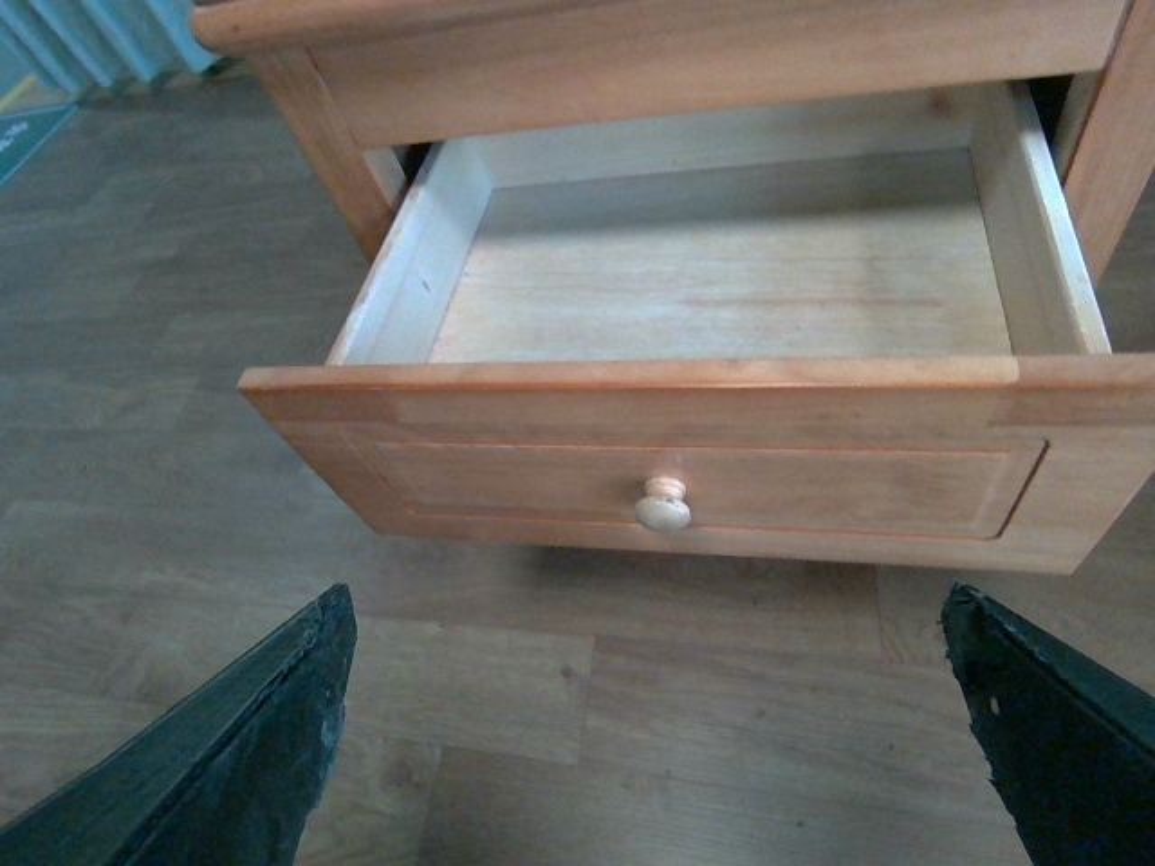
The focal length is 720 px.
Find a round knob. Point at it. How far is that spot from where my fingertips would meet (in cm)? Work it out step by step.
Where the fingertips would meet: pixel (635, 603), depth: about 10.0 cm
Round knob: pixel (663, 513), depth: about 32.1 cm
Ahead = object depth - fingertip depth = 32.1 - 10.0 = 22.1 cm
Right of the fingertips: about 3.0 cm
Down from the fingertips: about 0.9 cm
Straight-line distance = sqrt(ahead^2 + right^2 + down^2) = sqrt(22.1^2 + 3.0^2 + 0.9^2) = 22.3 cm
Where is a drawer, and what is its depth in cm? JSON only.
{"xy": [816, 314], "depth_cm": 41.8}
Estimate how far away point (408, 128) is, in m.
0.396
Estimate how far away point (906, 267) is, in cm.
41.9
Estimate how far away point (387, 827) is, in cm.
59.4
